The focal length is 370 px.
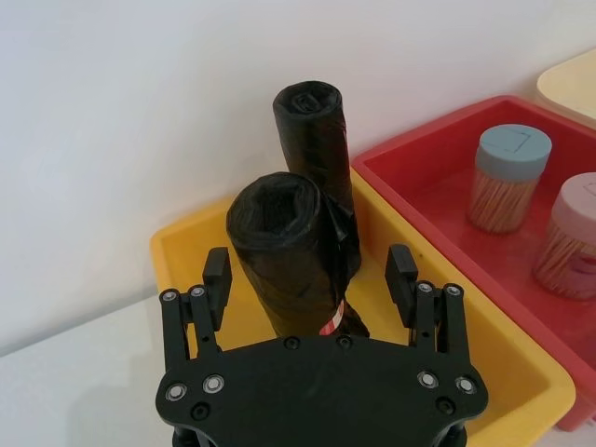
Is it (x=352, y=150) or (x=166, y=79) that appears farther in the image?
(x=352, y=150)

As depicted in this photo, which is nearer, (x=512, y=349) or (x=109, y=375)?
(x=512, y=349)

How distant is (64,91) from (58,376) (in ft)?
0.764

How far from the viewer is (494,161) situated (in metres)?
0.280

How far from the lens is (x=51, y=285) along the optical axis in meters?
0.312

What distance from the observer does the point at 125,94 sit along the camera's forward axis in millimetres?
236

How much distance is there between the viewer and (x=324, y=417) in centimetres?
9.4

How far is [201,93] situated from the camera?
0.254m

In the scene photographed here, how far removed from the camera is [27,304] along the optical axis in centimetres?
31.6

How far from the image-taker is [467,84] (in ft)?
1.141

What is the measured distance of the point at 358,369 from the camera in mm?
106

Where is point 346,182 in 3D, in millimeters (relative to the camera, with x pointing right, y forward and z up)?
(34, 251, 29)

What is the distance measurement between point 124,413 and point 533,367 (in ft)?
0.905

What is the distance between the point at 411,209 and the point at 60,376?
31.8 centimetres

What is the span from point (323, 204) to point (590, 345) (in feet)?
0.773

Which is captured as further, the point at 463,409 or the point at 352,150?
the point at 352,150

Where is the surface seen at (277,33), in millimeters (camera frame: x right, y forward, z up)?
(-13, 250, 131)

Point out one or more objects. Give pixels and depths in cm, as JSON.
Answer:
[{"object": "garbage bag", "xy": [280, 233], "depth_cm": 14.4}]
